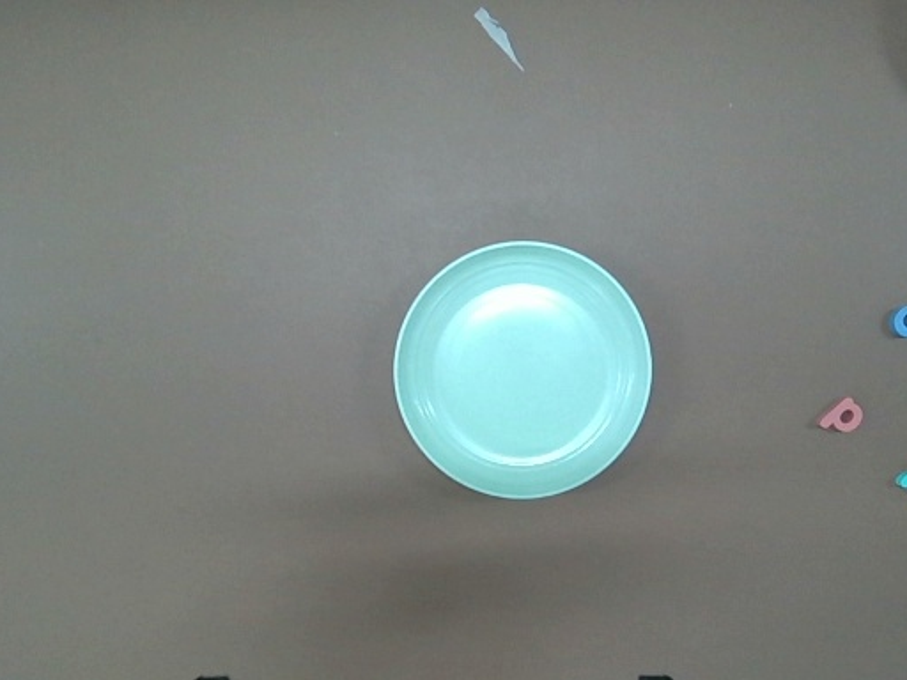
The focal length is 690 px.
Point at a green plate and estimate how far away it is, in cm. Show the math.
Position in the image: (525, 367)
Opposite edges: (431, 463), (615, 279)
Apparent span = sqrt((615 - 431)^2 + (463 - 279)^2) = 260 px
True span ≈ 19.8 cm
Distance from the camera = focal length * true span / apparent span = 690 * 19.8 / 260 = 52.5 cm
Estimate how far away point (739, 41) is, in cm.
51.5
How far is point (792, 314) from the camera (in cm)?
54.6
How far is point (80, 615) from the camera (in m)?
0.58
